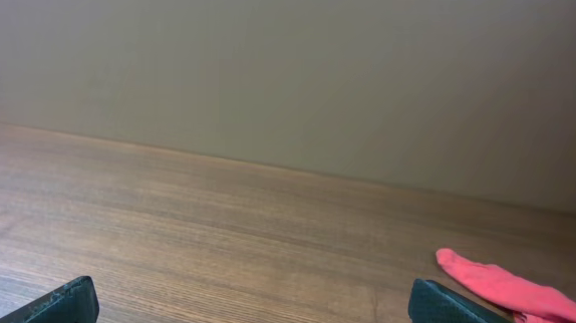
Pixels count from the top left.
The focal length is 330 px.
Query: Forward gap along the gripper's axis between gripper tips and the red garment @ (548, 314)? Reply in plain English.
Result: The fingertips would come level with the red garment @ (548, 314) after a forward move of 166 millimetres.
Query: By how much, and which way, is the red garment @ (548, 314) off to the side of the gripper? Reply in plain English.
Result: Lining my fingers up with the red garment @ (548, 314) takes a sideways move of 286 millimetres right.
